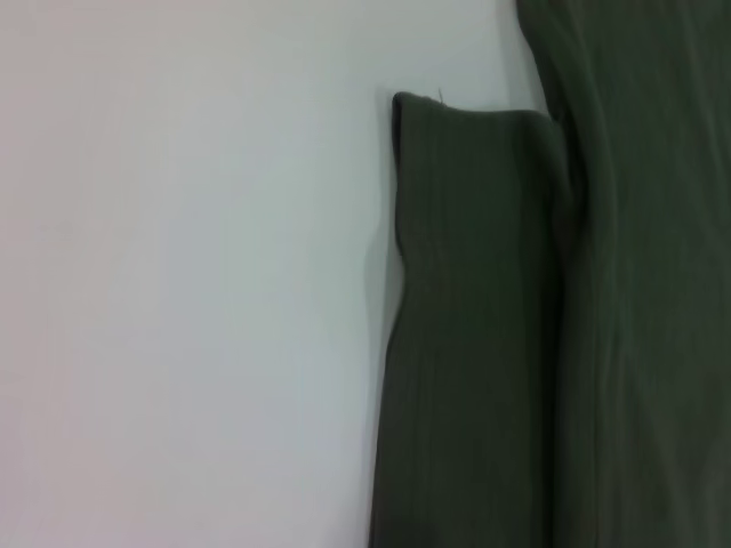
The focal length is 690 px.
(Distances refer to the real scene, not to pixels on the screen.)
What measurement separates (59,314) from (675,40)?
33.9cm

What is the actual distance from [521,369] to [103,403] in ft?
0.472

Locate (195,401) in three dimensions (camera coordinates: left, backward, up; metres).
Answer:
(0.045, -0.193, -0.034)

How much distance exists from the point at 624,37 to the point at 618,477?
217 millimetres

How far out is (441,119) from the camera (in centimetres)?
26.8

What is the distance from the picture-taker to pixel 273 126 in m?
0.233

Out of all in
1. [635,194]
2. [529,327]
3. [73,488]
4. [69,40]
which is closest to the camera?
[73,488]

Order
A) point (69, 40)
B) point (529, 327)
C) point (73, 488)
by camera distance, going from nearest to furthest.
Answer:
point (73, 488) → point (69, 40) → point (529, 327)

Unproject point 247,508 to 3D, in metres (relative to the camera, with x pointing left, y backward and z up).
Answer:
(0.030, -0.191, -0.063)

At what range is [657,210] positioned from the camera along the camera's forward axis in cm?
31.4

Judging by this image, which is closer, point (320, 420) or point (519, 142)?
point (320, 420)

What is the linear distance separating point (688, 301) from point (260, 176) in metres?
0.198

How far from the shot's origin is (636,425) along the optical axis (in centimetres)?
26.9

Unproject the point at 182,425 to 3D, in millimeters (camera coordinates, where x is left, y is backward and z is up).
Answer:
(48, -190, -40)

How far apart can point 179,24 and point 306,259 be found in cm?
8.7

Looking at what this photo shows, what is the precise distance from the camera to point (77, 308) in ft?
0.609

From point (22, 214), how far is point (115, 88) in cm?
4.9

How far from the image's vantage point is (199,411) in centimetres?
19.3

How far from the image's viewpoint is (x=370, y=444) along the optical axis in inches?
8.50

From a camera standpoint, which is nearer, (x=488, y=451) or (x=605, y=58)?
(x=488, y=451)

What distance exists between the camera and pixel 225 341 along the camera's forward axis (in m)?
0.203

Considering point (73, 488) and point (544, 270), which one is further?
point (544, 270)

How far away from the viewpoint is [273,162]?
0.752 feet
